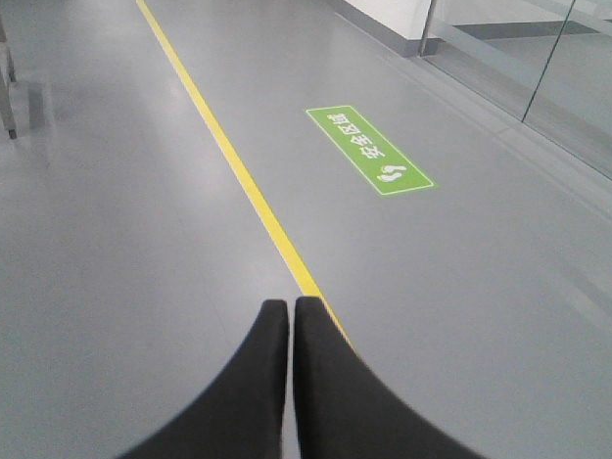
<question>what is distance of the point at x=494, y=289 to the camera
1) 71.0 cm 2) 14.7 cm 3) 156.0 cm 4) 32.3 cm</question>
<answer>3</answer>
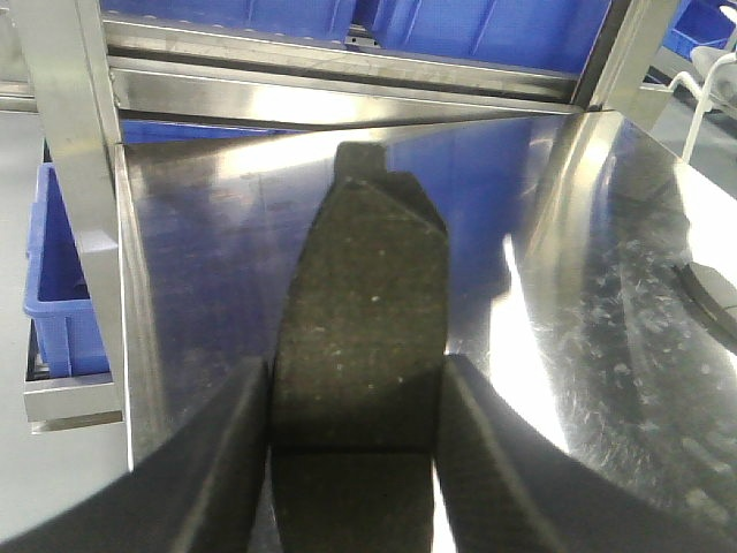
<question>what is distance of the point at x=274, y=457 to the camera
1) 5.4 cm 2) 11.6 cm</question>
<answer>2</answer>
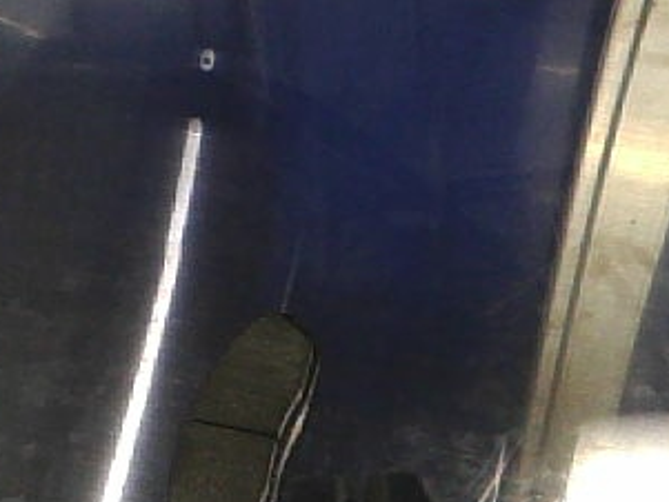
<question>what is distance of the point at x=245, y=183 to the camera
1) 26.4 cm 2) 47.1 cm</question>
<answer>2</answer>
